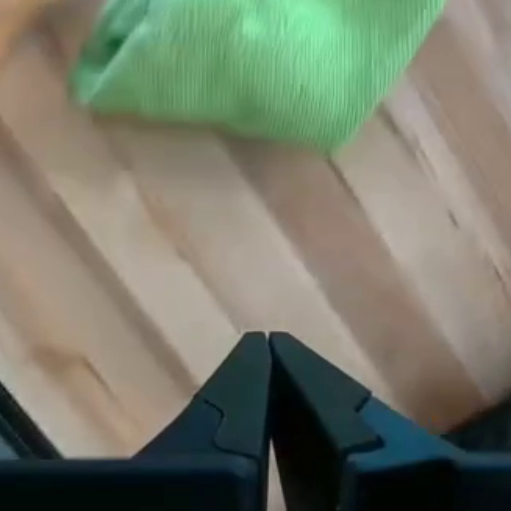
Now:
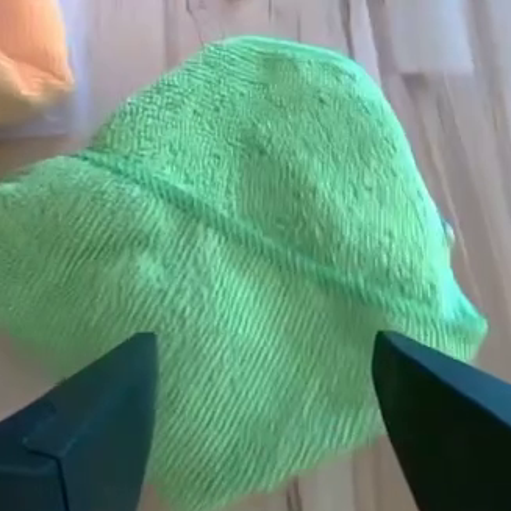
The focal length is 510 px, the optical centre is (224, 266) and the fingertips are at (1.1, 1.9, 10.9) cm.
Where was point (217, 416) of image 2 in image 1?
[331, 87]
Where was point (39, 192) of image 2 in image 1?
[166, 19]
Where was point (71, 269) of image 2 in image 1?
[212, 55]
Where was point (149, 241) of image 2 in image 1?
[243, 8]
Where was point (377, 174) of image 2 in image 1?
out of view
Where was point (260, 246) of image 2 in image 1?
out of view
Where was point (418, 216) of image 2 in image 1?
out of view
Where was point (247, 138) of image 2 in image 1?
out of view
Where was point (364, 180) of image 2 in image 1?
out of view
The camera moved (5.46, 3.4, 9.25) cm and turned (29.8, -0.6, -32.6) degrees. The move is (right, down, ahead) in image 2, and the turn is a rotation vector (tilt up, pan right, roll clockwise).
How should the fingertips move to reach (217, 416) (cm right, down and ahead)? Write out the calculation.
Same point in image 1: (331, 87)
Lens distortion: small
Corrected for the turn = (331, 87) rotated by (-29.8, 0.6, 32.6) degrees = (340, 433)
Shift in x = 340 - 217 = 123 px
Pixels from centre = 340 - 224 = 116 px
Depth = (focal length * move right - pixels from centre * move ahead) / shift = (510 * 5.46 - 116 * 9.25) / 123 = (2784.6 - 1073) / 123 = 1711.6 / 123 = 13.9 cm
Right of the camera = (x - centre x) * depth / focal length = (217 - 224) * 13.9 / 510 = -0.2 cm
Down from the camera = (y - centre y) * depth / focal length = (416 - 266) * 13.9 / 510 = 4.1 cm
From the fingertips = (right, down, depth) - fingertips = (-0.2, 4.1, 13.9) - (1.1, 1.9, 10.9) = (-1.3, 2.2, 3.0) cm
Is that point where the fingertips would close? no
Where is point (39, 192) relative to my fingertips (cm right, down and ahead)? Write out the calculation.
Same point in image 1: (166, 19)
Lens distortion: small
Corrected for the turn = (166, 19) rotated by (-29.8, 0.6, 32.6) degrees = (234, 297)
Shift in x = 234 - 39 = 195 px
Pixels from centre = 234 - 224 = 10 px
Depth = (focal length * move right - pixels from centre * move ahead) / shift = (510 * 5.46 - 10 * 9.25) / 195 = (2784.6 - 92.5) / 195 = 2692.1 / 195 = 13.8 cm
Right of the camera = (x - centre x) * depth / focal length = (39 - 224) * 13.8 / 510 = -5.0 cm
Down from the camera = (y - centre y) * depth / focal length = (192 - 266) * 13.8 / 510 = -2.0 cm
From the fingertips = (right, down, depth) - fingertips = (-5.0, -2.0, 13.8) - (1.1, 1.9, 10.9) = (-6.1, -3.9, 2.9) cm
Is that point where the fingertips would close? no
